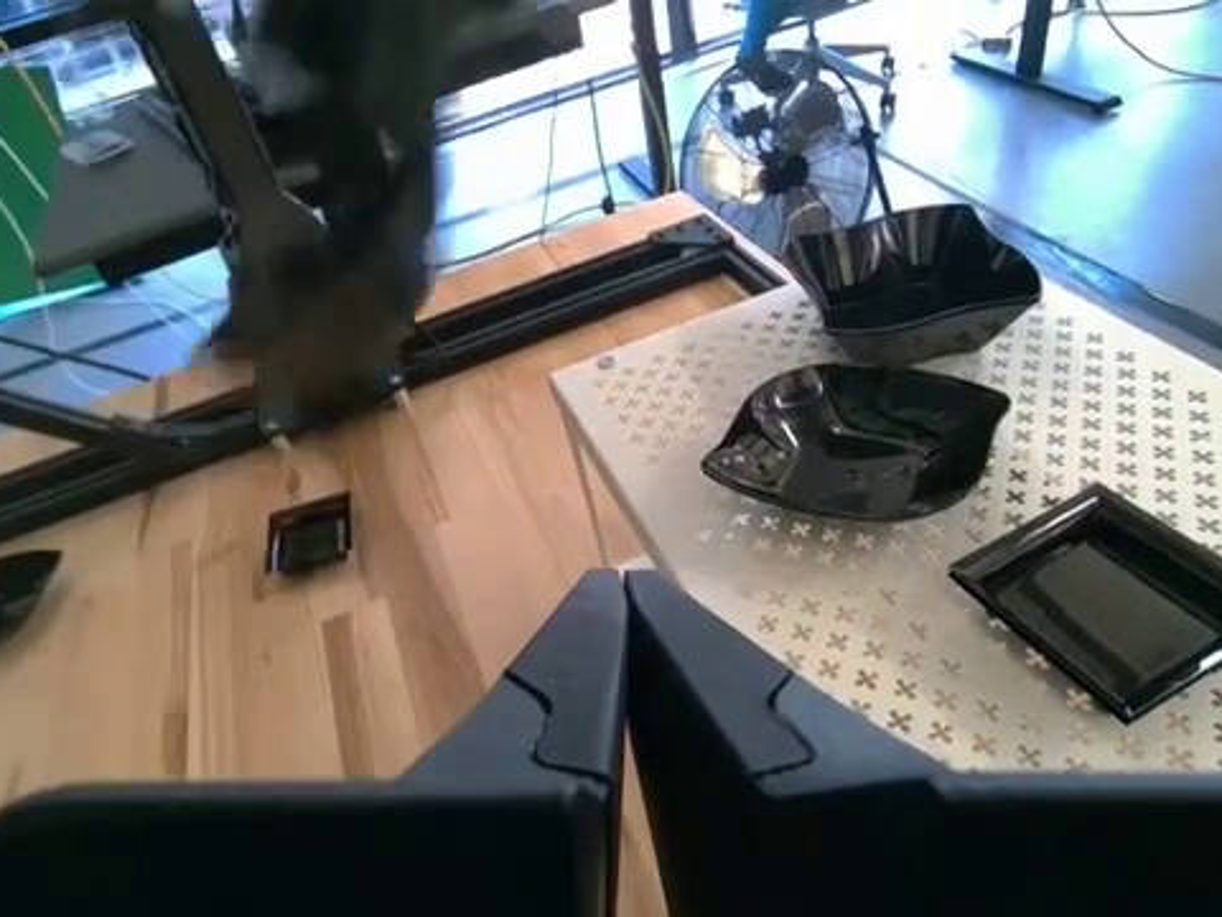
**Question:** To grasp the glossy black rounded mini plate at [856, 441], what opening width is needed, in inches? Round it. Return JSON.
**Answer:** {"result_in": 4}

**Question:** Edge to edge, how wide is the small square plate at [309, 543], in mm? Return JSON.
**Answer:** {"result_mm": 61}

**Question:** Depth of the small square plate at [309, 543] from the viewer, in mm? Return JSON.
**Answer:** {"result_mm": 574}

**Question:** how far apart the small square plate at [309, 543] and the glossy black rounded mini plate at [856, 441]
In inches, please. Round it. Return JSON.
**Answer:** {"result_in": 16}

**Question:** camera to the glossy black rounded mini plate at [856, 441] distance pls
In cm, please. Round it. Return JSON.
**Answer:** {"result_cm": 30}

